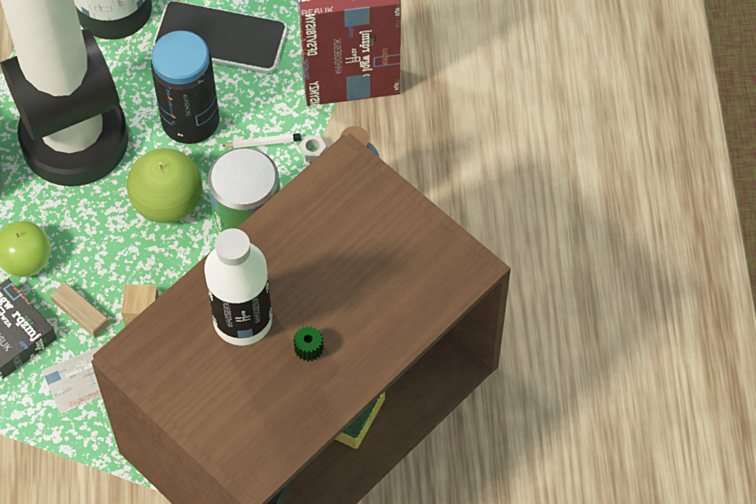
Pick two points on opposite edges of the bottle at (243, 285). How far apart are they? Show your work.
Physical size ≈ 5.4 cm
Opposite edges: (208, 291), (268, 282)
Size in the image = √((268 − 208)² + (291 − 282)²) = 61 px
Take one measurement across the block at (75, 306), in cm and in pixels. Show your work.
Physical size ≈ 6.9 cm
Opposite edges: (56, 289), (103, 330)
Size in the image = √((103 − 56)² + (330 − 289)²) = 62 px
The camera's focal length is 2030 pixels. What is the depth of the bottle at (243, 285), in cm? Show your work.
Distance from the camera = focal length × physical size / size in the image = 2030 × 5.4 / 61 = 179.7 cm
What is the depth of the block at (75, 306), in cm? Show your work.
Distance from the camera = focal length × physical size / size in the image = 2030 × 6.9 / 62 = 225.9 cm
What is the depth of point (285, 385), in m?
1.866
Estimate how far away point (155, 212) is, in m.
2.154
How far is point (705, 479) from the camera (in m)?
2.067
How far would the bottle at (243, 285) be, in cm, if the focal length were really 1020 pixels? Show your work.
Distance from the camera = focal length × physical size / size in the image = 1020 × 5.4 / 61 = 90.3 cm
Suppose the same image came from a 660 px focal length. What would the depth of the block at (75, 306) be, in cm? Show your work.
Distance from the camera = focal length × physical size / size in the image = 660 × 6.9 / 62 = 73.5 cm
